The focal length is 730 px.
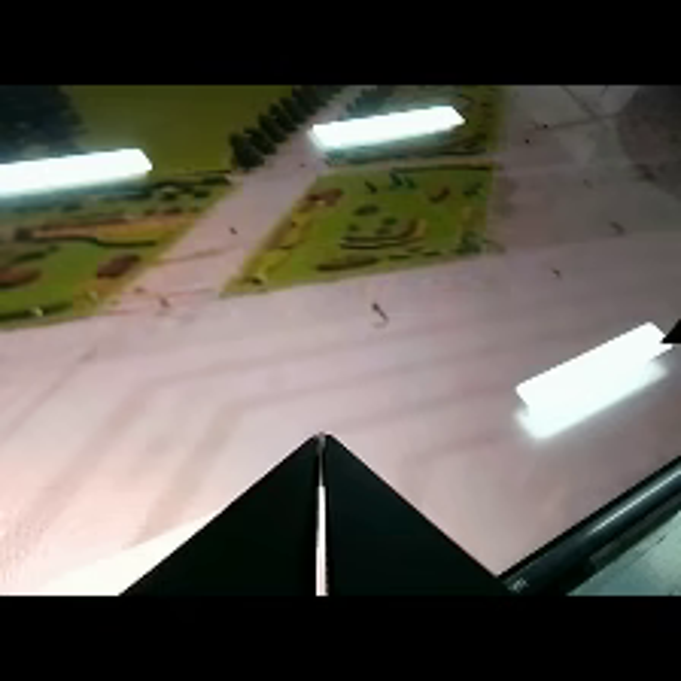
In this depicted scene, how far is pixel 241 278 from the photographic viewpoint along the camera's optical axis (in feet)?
1.468

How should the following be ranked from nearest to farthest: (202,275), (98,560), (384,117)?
(98,560) < (202,275) < (384,117)

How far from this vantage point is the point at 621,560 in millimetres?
410

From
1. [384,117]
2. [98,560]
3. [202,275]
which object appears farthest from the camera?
[384,117]

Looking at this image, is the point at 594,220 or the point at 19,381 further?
the point at 594,220

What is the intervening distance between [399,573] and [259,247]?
37.0 cm

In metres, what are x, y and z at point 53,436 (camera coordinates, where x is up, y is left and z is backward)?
(-0.040, 0.125, -0.346)

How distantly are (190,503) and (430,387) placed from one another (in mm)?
170

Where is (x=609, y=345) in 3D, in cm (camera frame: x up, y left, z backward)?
(0.5, -21.0, -52.4)

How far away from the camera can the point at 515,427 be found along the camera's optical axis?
1.472 feet

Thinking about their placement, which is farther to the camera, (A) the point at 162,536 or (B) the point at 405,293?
(B) the point at 405,293

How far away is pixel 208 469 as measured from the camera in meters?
0.371

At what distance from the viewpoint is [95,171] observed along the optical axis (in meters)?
0.460

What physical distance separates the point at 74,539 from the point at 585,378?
1.127ft

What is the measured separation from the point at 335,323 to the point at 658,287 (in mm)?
294

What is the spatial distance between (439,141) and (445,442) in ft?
0.956

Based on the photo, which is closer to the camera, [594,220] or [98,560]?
[98,560]

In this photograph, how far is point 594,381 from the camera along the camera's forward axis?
497 millimetres

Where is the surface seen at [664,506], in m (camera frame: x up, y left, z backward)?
(-0.094, -0.210, -0.443)

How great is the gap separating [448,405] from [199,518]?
0.174 m

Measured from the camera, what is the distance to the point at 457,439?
43.3 centimetres

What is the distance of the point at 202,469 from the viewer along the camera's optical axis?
37.0 centimetres

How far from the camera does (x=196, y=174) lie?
48.8 cm
